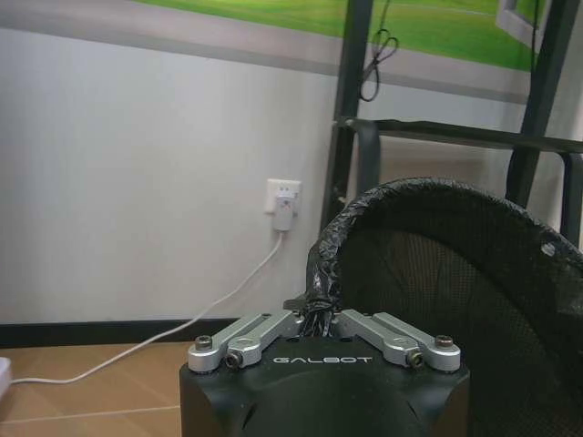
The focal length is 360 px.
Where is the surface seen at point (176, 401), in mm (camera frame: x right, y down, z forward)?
(-237, 358, 717)

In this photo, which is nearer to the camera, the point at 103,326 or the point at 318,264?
the point at 318,264

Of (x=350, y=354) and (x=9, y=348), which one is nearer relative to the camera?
(x=350, y=354)

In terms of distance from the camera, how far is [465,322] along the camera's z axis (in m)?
0.276

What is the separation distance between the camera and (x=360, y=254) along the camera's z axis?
0.856 ft

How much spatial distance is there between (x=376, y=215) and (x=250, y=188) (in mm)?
643

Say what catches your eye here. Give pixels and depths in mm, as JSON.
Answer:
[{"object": "grip", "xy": [364, 333], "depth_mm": 152}]

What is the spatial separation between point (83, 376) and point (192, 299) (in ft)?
0.913

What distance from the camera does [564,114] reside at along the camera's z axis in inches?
36.16

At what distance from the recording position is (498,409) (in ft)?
0.845

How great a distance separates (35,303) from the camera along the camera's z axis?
816 mm

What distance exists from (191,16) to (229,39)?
8.6 cm

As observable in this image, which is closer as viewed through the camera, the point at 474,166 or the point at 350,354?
the point at 350,354

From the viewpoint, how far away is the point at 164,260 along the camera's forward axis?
86.2 cm

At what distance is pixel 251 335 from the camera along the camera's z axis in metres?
0.145

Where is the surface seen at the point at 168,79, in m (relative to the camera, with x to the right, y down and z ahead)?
(-0.269, -0.311, 0.765)

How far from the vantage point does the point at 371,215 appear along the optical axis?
0.244 metres

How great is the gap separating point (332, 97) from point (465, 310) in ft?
2.277
